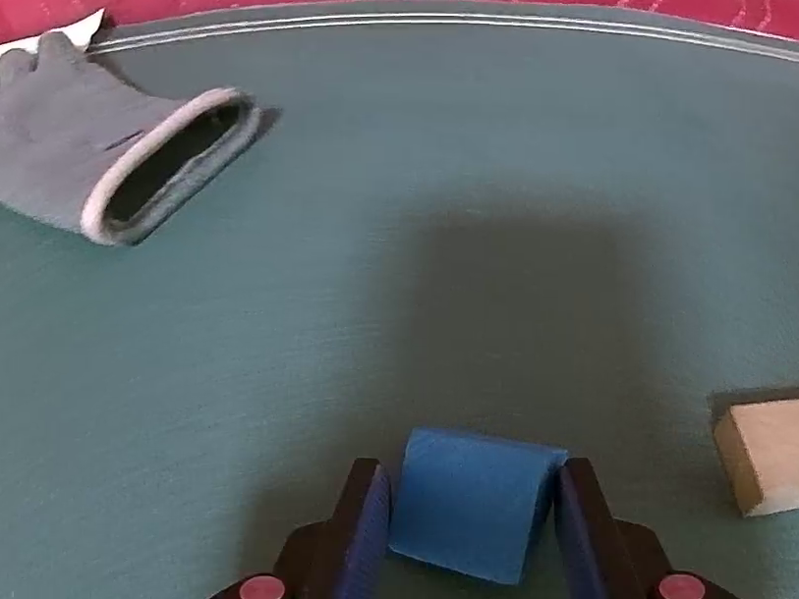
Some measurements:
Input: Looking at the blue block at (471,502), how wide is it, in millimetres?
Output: Looks like 31 mm.
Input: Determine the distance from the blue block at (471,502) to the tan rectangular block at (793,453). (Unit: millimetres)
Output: Approximately 83 mm.
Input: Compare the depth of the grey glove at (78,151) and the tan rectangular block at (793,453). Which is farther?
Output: The grey glove is deeper.
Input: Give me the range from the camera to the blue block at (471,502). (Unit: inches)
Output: Close to 4.7 in.
